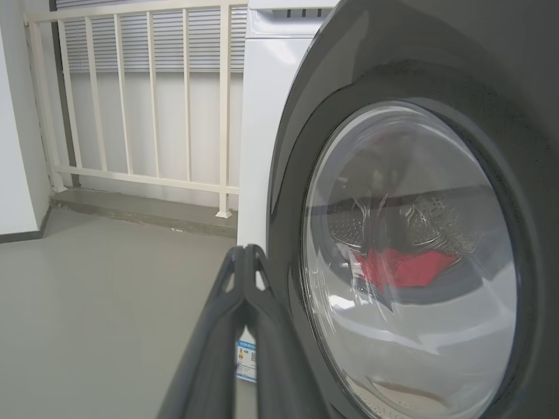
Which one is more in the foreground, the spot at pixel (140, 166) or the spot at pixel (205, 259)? The spot at pixel (205, 259)
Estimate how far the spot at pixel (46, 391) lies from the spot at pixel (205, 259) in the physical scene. 60.2 cm
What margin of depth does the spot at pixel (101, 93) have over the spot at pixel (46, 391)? 60.8 cm
